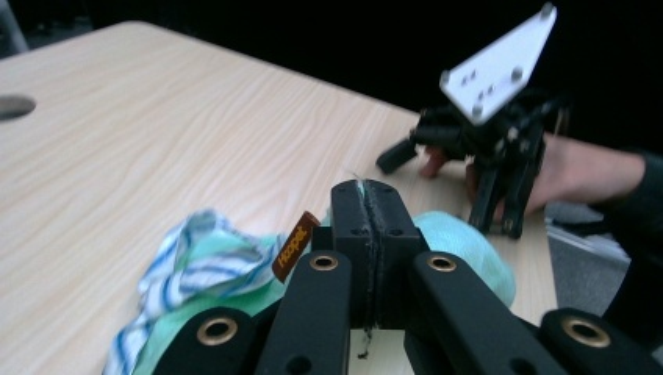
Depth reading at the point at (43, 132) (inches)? Approx. 12.1 inches.
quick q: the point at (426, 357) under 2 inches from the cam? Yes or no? No.
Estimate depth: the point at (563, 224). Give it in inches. Approx. 52.7 inches.
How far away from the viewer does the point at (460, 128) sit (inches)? Approx. 11.4 inches.
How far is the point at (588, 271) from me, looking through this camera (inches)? Approx. 47.5 inches.
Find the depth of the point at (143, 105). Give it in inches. Approx. 14.1 inches.
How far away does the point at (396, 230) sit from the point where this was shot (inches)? Approx. 3.3 inches.
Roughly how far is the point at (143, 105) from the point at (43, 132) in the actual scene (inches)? Approx. 3.5 inches.
